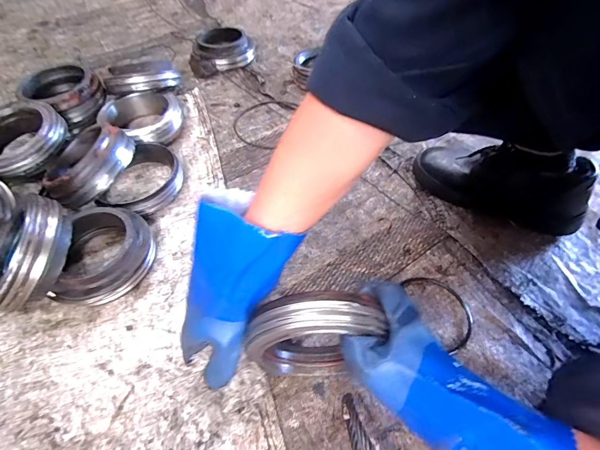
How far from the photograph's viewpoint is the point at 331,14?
3.464 ft

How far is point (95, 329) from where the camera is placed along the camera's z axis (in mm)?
478

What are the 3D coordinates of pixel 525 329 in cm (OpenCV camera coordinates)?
(29.7, 13.8, 46.7)

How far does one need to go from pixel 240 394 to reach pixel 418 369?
193 mm

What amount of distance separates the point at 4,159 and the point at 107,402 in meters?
0.421

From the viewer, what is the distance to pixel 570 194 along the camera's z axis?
0.505 metres

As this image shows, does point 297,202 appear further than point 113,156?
No

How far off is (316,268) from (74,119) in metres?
0.561

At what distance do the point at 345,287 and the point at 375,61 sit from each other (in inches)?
13.54

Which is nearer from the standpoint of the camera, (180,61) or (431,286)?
(431,286)

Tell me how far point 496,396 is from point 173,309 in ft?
1.288

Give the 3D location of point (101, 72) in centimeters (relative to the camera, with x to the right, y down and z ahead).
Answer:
(-49.7, -38.2, 88.5)

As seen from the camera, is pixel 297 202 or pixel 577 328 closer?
pixel 297 202

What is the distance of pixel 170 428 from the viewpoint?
39.9 centimetres

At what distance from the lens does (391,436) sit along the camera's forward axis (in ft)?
1.303

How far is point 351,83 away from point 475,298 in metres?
0.390

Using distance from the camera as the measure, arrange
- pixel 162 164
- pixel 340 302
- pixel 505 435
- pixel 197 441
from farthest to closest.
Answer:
pixel 162 164
pixel 197 441
pixel 340 302
pixel 505 435

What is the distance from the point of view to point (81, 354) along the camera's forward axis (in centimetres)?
45.8

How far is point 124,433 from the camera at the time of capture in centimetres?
40.2

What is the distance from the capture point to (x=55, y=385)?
17.15 inches

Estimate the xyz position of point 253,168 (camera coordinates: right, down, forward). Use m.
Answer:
(-0.087, -0.105, 0.659)

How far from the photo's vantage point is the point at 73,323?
1.585ft

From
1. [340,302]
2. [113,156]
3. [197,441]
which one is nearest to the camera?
[340,302]
